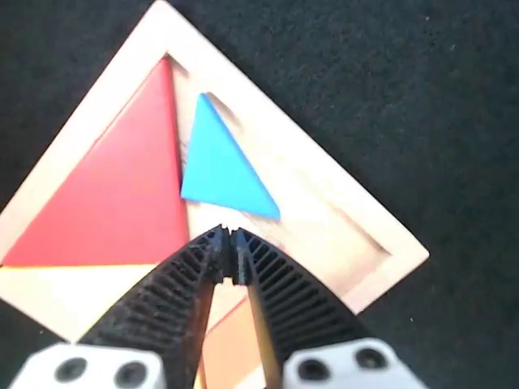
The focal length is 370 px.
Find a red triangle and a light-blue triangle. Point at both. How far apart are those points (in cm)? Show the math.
Red triangle: at (114, 195), depth ≈ 13.4 cm
Light-blue triangle: at (220, 166), depth ≈ 13.2 cm
Difference across the image ≈ 4.0 cm
Depth difference = 13.4 - 13.2 = 0.2 cm
Straight-line distance = √(difference across the image² + depth difference²) = √(4.0² + 0.2²) = 4.0 cm
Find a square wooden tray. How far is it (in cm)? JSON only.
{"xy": [300, 153], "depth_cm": 13.0}
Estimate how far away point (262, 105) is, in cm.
12.5
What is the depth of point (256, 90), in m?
0.12
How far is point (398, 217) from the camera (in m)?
0.14
